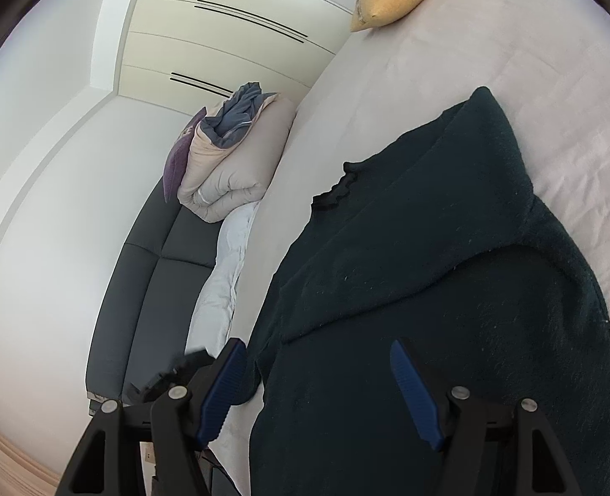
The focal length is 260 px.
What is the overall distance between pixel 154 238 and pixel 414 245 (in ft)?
5.27

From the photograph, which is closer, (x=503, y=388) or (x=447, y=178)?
(x=503, y=388)

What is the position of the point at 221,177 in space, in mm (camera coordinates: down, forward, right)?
(-332, 1145, -389)

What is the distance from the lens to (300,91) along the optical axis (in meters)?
2.13

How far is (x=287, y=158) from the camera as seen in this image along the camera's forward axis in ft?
3.27

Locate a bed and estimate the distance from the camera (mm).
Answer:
(421, 106), 269 mm

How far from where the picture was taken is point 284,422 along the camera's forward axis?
0.920ft

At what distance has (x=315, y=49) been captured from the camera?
177.5 centimetres

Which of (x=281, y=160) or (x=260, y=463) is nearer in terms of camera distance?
(x=260, y=463)

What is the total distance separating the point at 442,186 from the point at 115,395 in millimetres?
1583

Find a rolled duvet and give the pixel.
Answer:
(231, 165)

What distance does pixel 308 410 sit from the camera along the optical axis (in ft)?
0.82

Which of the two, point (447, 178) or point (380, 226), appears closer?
point (447, 178)

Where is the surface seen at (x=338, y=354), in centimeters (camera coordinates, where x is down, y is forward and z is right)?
(10.6, 24.3, 3.3)

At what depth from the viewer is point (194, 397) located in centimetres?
6.9

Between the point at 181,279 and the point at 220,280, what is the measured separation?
0.46 metres

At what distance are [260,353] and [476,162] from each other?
1.312ft

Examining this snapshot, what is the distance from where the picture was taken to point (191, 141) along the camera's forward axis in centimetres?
108.3

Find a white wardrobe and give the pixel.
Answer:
(231, 34)

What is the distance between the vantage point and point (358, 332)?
8.97 inches

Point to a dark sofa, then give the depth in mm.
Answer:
(147, 275), 1314 mm
